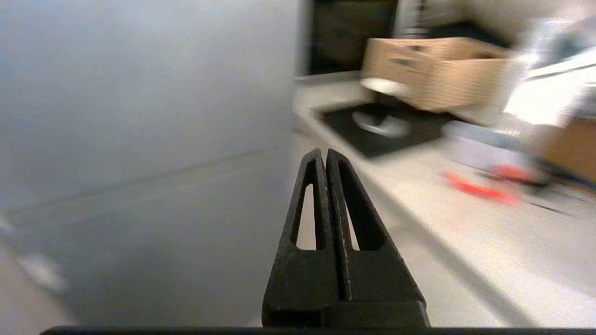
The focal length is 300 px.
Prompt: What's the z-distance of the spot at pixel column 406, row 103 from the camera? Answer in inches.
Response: 34.8 in

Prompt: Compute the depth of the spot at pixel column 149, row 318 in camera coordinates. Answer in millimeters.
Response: 867 mm

